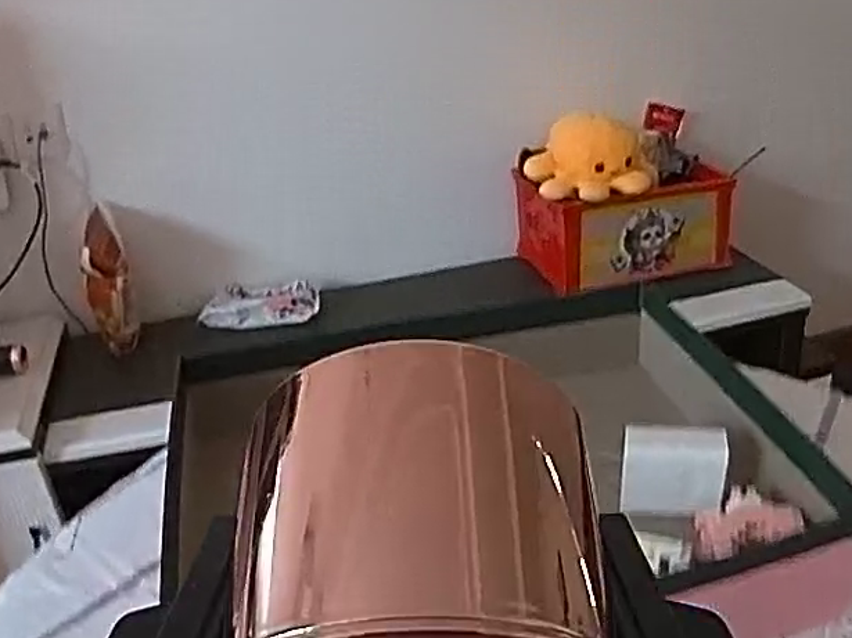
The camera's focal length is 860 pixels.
Query: Find the true width of the yellow plush octopus. [feet]
Result: 0.6 ft
